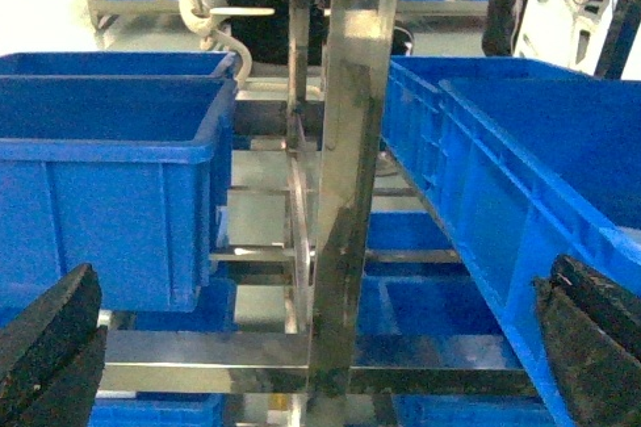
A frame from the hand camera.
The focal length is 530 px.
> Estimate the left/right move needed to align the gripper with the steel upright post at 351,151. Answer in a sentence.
For the fingers to line up with the steel upright post at 351,151, the hand should shift 4.3 centimeters right.
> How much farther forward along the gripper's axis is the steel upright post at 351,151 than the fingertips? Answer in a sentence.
The remaining forward travel before the fingers are even with the steel upright post at 351,151 is 23.6 centimeters.
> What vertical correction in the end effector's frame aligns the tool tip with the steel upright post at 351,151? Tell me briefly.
It's 10.3 centimeters down.
